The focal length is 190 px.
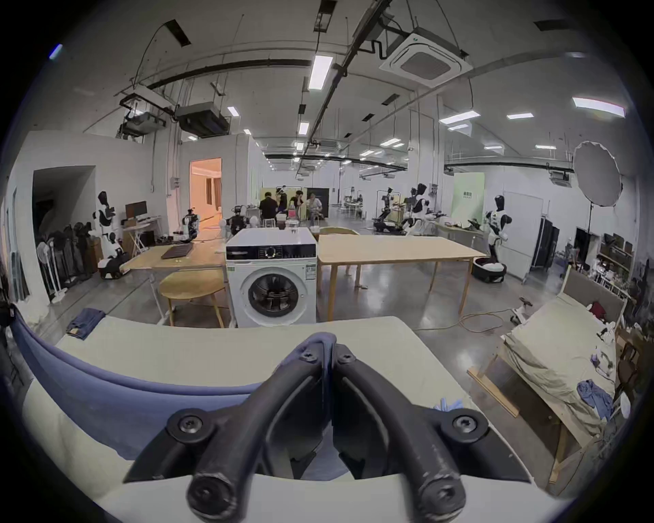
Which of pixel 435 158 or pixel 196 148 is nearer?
pixel 196 148

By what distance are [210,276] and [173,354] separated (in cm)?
115.4

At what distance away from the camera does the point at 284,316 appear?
1333 mm

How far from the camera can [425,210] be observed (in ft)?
11.634

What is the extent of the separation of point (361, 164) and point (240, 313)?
272.35 inches

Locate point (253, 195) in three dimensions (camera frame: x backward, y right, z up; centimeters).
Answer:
(-609.9, -250.0, 227.6)

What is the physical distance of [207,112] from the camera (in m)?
3.095

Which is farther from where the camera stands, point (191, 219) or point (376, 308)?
point (191, 219)

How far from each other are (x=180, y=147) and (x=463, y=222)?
8.245 metres

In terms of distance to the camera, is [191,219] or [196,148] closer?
[191,219]

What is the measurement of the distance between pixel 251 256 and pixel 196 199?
6.010 m

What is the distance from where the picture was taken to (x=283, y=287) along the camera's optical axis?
128.3 centimetres

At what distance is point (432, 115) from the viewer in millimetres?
4616

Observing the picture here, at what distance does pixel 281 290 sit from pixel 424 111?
23.088 ft

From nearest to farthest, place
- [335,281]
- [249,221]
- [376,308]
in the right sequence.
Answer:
[335,281] < [376,308] < [249,221]

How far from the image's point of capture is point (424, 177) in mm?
5363

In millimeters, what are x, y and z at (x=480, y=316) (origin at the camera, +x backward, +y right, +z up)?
(-1789, 1842, -662)

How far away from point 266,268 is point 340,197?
20.617ft

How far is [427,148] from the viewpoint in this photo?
504.9cm

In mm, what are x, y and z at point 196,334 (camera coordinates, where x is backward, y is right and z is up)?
(-717, -595, -332)

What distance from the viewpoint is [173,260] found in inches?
43.76

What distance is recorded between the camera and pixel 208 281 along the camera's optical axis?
4.914ft

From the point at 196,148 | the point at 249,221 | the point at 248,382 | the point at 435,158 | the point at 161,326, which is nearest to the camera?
the point at 248,382
